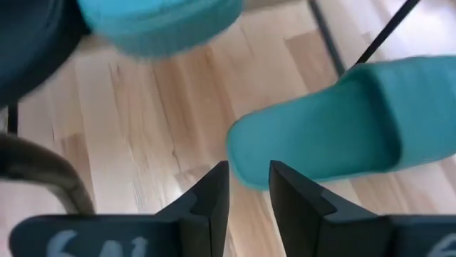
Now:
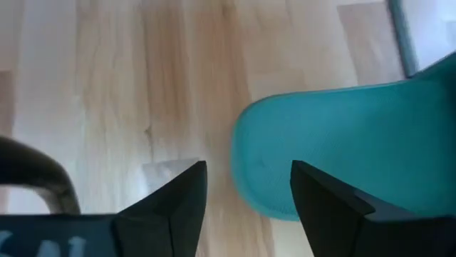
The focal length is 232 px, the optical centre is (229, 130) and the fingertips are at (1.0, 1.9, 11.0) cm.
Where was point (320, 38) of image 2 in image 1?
[276, 66]
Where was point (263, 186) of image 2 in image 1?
[251, 172]
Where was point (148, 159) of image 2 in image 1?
[177, 170]
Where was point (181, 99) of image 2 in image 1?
[190, 127]
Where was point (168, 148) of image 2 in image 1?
[188, 161]
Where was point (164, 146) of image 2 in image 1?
[186, 160]
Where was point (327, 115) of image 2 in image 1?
[283, 120]
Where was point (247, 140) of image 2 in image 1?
[235, 146]
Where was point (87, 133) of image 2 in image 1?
[135, 162]
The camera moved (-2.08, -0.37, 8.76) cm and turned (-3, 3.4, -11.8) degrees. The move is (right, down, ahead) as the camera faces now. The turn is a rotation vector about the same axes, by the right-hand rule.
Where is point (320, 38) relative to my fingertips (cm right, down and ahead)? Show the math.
In image 1: (276, 66)
Lens distortion: small
Corrected for the turn = (276, 66) rotated by (3, -3.4, 11.8) degrees = (276, 63)
Parallax in x = 276 - 320 = -44 px
Pixels from centre = 276 - 229 = 47 px
Depth = (focal length * move right - pixels from centre * move ahead) / parallax = (232 * (-2.08) - 47 * 8.76) / (-44) = (-482.56 - 411.72) / (-44) = -894.28 / (-44) = 20.3 cm
Right of the camera ≈ 8.0 cm
Down from the camera ≈ -8.2 cm
From the fingertips = (right, down, depth) - fingertips = (8.0, -8.2, 20.3) - (1.0, 1.9, 11.0) = (7.0, -10.1, 9.3) cm
Would the fingertips close on that exact spot? no
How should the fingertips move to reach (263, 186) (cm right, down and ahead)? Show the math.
In image 1: (251, 172)
Lens distortion: small
Corrected for the turn = (251, 172) rotated by (3, -3.4, 11.8) degrees = (229, 162)
Parallax in x = 229 - 263 = -34 px
Pixels from centre = 229 - 229 = 0 px
Depth = (focal length * move right - pixels from centre * move ahead) / parallax = (232 * (-2.08) - 0 * 8.76) / (-34) = (-482.56 - 0) / (-34) = -482.56 / (-34) = 14.2 cm
Right of the camera = (x - centre x) * depth / focal length = (263 - 229) * 14.2 / 232 = 2.1 cm
Down from the camera = (y - centre y) * depth / focal length = (186 - 130) * 14.2 / 232 = 3.4 cm
From the fingertips = (right, down, depth) - fingertips = (2.1, 3.4, 14.2) - (1.0, 1.9, 11.0) = (1.1, 1.5, 3.2) cm
Would the fingertips close on that exact spot? no
